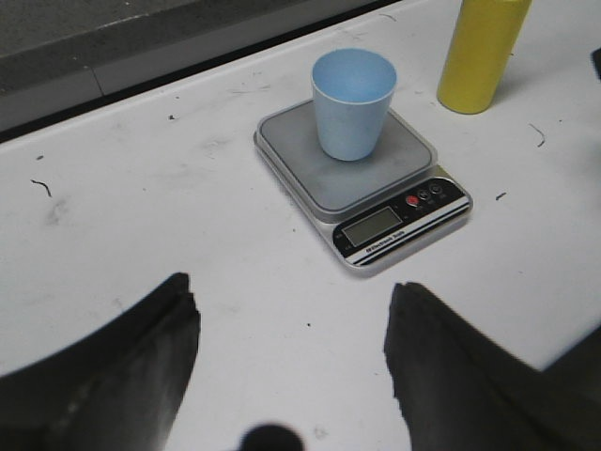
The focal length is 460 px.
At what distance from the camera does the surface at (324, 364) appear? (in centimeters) 36.8 centimeters
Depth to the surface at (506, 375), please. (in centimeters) 7.6 centimeters
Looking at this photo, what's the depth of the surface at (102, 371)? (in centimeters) 7.2 centimeters
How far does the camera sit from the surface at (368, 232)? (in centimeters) 41.8 centimeters
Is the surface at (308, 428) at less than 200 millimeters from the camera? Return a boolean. false
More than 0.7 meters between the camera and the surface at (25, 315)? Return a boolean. false
